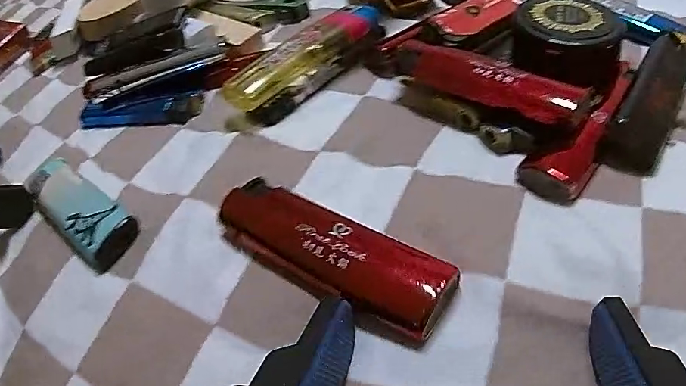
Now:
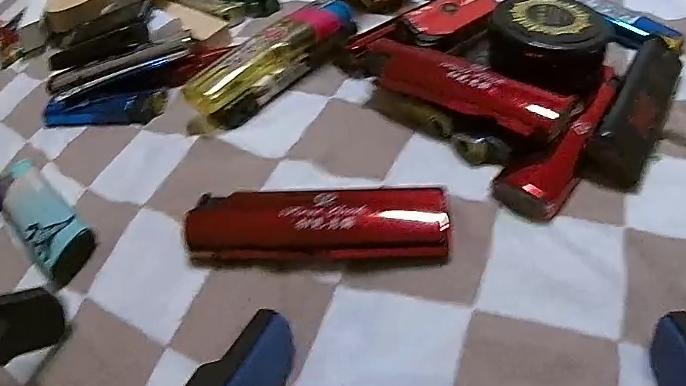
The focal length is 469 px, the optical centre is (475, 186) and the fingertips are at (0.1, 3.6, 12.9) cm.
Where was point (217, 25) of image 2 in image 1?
[249, 31]
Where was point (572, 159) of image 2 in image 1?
[592, 146]
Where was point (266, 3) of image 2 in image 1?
[296, 10]
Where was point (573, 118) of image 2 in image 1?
[593, 108]
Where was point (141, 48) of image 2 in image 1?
[177, 53]
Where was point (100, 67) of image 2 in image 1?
[136, 71]
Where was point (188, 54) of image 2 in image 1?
[224, 58]
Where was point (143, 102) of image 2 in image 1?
[181, 103]
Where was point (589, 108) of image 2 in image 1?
[607, 99]
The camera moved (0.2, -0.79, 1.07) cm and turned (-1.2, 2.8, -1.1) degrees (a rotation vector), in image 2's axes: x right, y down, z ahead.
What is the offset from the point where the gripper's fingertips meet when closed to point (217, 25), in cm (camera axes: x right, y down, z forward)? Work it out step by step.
Same point in image 1: (249, 31)
Lens distortion: too large to triangulate
Estimated depth ≈ 20.1 cm
Right of the camera ≈ -13.1 cm
Down from the camera ≈ -8.2 cm
Offset = (right, down, depth) - fingertips = (-13.1, -8.2, 20.1) - (0.1, 3.6, 12.9) = (-13.2, -11.8, 7.2) cm
Would closing now pinch that exact spot? no
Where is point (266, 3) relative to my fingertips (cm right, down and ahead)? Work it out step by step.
Same point in image 1: (296, 10)
Lens distortion: too large to triangulate
Estimated depth ≈ 21.8 cm
Right of the camera ≈ -11.1 cm
Down from the camera ≈ -9.8 cm
Offset = (right, down, depth) - fingertips = (-11.1, -9.8, 21.8) - (0.1, 3.6, 12.9) = (-11.2, -13.4, 8.9) cm
Would closing now pinch that exact spot? no
